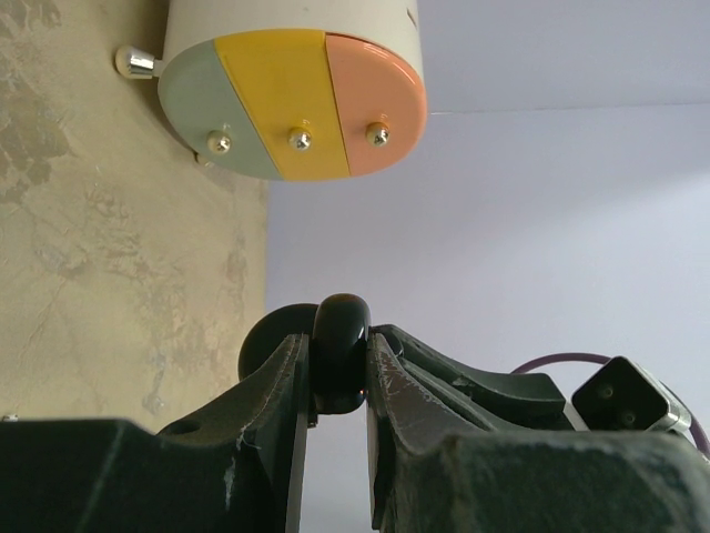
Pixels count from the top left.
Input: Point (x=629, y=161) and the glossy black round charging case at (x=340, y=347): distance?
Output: My estimate is 87.4 cm.
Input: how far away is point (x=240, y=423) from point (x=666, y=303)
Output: About 89.9 cm, straight-line.
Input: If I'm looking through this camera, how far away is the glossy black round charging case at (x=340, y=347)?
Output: Estimated at 14.1 cm.
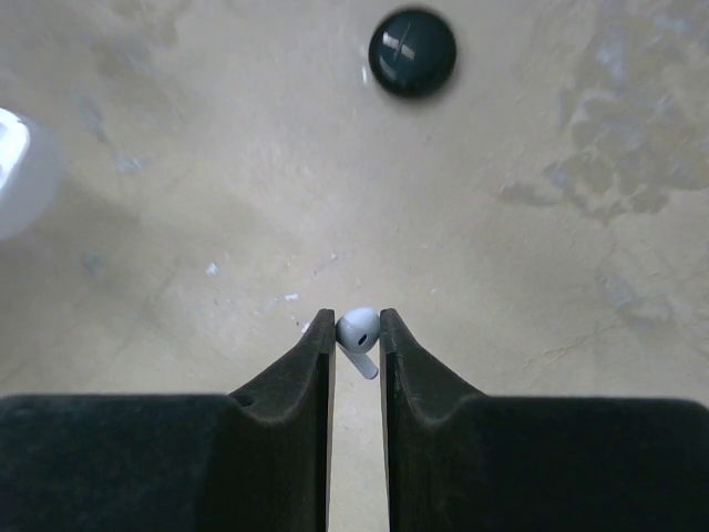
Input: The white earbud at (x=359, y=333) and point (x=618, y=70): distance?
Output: My estimate is 21.6 cm.
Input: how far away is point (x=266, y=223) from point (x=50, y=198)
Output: About 14.6 cm, straight-line.
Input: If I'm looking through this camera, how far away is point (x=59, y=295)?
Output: Estimated at 28.4 cm.
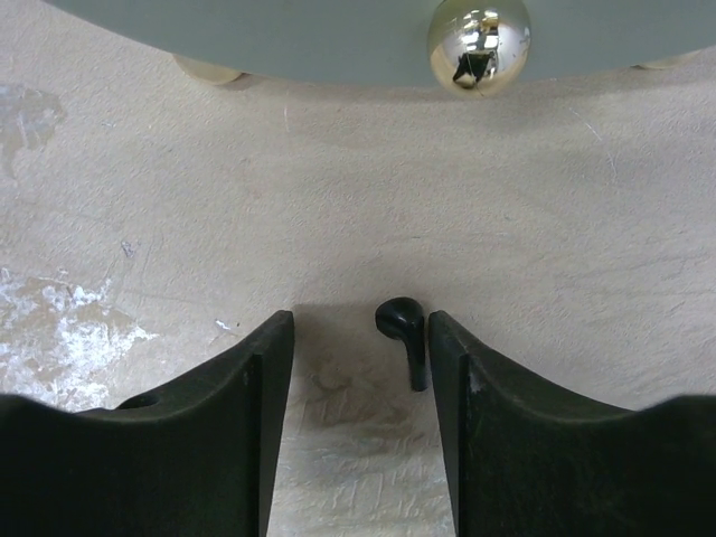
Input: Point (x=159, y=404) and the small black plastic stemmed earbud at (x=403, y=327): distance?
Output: My estimate is 9.0 cm.
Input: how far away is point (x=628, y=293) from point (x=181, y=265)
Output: About 15.8 cm, straight-line.
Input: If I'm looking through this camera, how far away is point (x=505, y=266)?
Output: Estimated at 15.4 cm.
